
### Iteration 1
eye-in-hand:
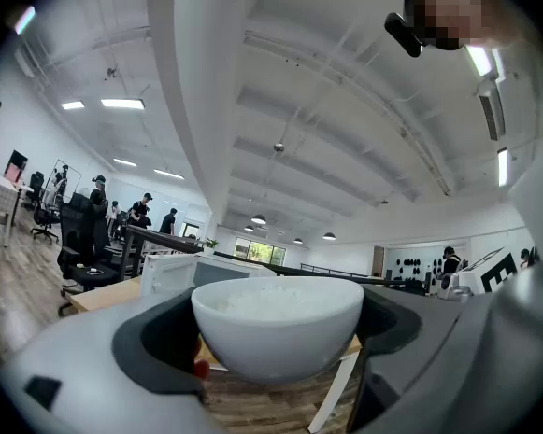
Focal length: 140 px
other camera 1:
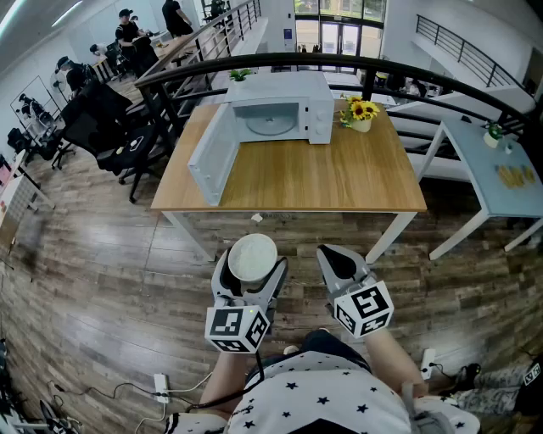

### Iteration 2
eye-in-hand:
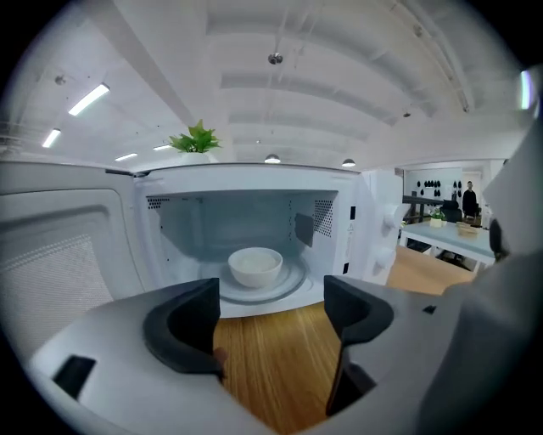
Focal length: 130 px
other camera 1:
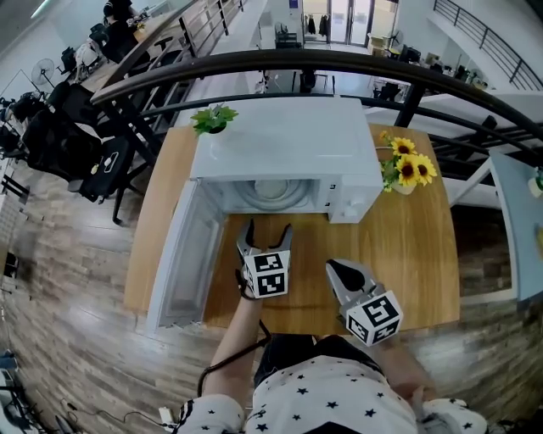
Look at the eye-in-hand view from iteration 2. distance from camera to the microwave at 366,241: 0.2 m.
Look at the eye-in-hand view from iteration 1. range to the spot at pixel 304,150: 3.3 m.
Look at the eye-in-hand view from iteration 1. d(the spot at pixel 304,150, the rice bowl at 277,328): 3.8 m.
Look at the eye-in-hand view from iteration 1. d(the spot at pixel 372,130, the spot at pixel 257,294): 3.4 m.
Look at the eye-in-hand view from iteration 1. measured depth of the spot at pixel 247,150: 3.5 m.
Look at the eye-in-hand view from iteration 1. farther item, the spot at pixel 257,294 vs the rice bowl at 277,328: The spot at pixel 257,294.
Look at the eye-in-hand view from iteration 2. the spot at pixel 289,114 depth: 3.3 m.
